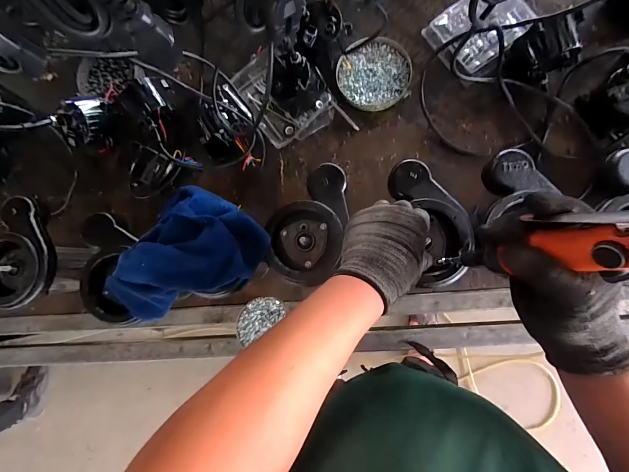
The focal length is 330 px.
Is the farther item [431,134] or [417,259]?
[431,134]

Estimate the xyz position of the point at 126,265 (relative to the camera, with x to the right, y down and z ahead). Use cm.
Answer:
(-23.9, 3.8, 41.4)

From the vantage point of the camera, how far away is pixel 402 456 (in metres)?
0.259

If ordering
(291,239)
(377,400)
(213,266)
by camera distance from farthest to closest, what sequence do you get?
(291,239)
(213,266)
(377,400)

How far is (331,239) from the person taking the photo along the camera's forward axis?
1.494 feet

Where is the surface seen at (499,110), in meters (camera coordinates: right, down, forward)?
(0.346, -0.235, 0.610)

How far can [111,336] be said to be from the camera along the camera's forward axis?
1495 mm

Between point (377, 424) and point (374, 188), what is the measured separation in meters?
0.436

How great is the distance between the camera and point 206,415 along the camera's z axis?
0.750ft

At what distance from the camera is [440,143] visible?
625mm

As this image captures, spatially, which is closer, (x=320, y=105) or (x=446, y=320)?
(x=320, y=105)

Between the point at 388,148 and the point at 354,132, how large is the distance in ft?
0.244

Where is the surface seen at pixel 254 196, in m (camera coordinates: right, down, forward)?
(-0.121, -0.080, 0.661)

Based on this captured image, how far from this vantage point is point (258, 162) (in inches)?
25.48

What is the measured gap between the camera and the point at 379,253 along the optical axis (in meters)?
0.349

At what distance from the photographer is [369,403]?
0.331m

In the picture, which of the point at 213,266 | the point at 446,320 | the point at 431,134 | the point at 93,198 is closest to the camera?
the point at 213,266

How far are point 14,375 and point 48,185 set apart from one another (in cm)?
122.9

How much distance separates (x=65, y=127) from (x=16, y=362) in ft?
1.657

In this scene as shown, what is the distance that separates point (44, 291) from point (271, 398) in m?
0.467

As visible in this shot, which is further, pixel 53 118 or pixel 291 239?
pixel 53 118

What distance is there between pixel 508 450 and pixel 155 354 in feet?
1.925

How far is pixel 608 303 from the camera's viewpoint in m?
0.258
